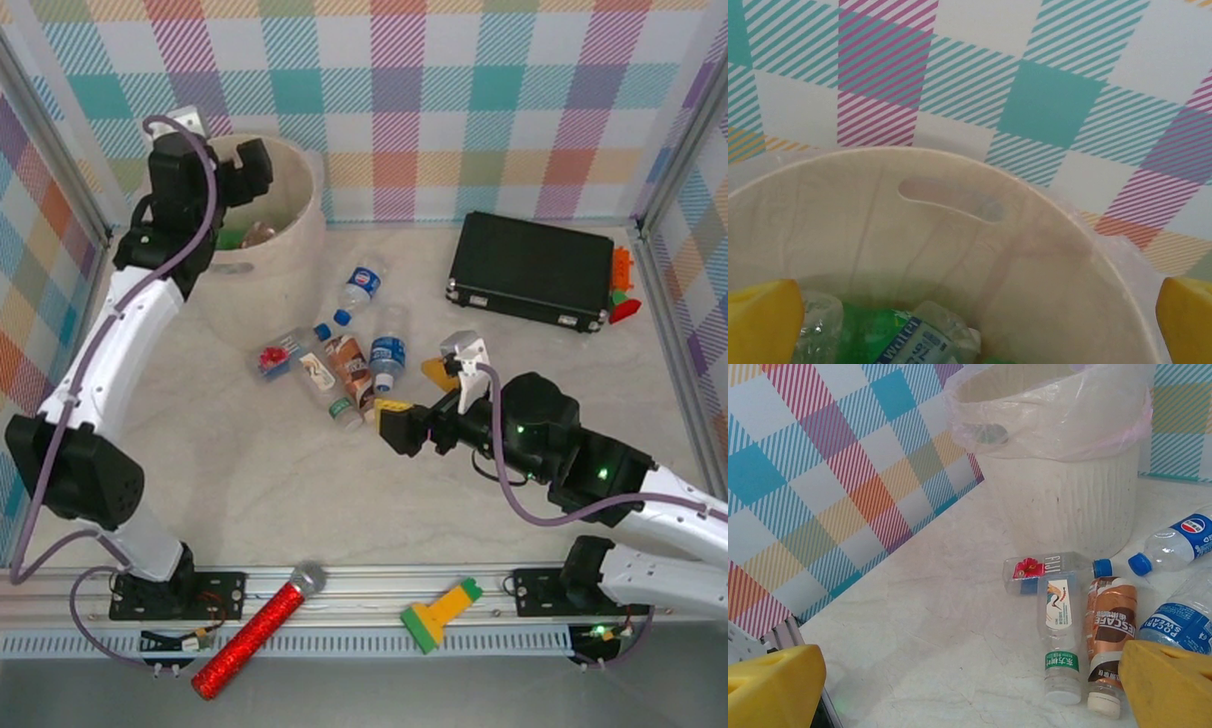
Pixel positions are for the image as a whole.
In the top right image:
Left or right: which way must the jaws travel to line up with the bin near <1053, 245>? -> It's right for the bin near <1053, 245>.
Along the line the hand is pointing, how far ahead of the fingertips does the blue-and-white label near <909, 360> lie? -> 11.4 centimeters forward.
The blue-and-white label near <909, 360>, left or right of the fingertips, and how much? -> Probably 5.3 centimeters to the left.
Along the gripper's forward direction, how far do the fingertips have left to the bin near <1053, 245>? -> 14.2 centimeters ahead.
